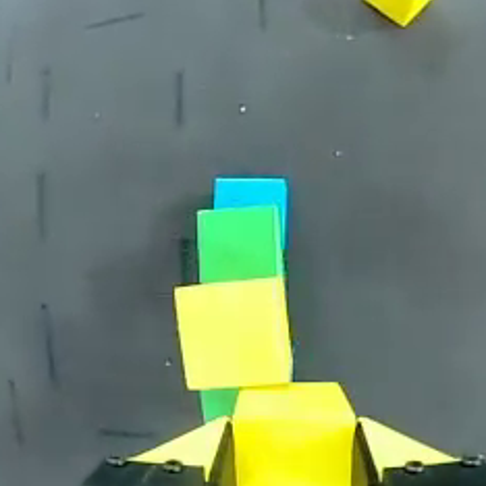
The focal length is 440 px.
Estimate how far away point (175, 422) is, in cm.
21.1
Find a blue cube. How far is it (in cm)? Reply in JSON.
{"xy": [250, 194], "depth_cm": 18.2}
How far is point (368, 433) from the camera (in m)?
0.093
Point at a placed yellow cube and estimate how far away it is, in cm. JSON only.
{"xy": [233, 333], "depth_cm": 12.2}
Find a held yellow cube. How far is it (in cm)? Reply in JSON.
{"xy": [293, 453], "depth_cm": 9.8}
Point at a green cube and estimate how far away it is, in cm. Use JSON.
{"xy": [237, 244], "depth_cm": 15.1}
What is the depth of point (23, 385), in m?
0.212
